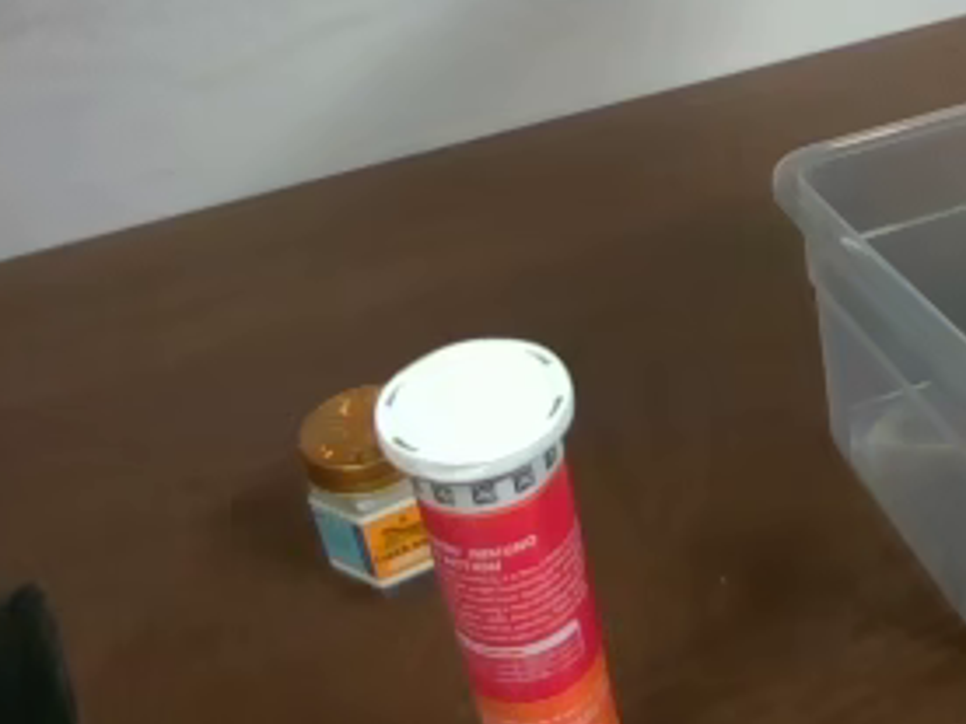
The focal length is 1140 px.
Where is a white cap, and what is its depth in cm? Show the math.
Position in the image: (477, 403)
Edge pixels: (384, 440), (570, 379)
Apparent size = sqrt((570 - 384)**2 + (440 - 379)**2) = 196 px
True size ~ 3.1 cm
Distance from the camera = focal length * true size / apparent size = 1140 * 3.1 / 196 = 18.0 cm
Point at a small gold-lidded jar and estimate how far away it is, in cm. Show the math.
Position in the image: (362, 494)
Edge pixels: (328, 401), (390, 587)
Apparent size = sqrt((390 - 328)**2 + (587 - 401)**2) = 196 px
True size ~ 6.0 cm
Distance from the camera = focal length * true size / apparent size = 1140 * 6.0 / 196 = 34.9 cm
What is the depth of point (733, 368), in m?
0.422
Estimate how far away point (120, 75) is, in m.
0.571
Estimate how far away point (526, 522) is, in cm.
18.0
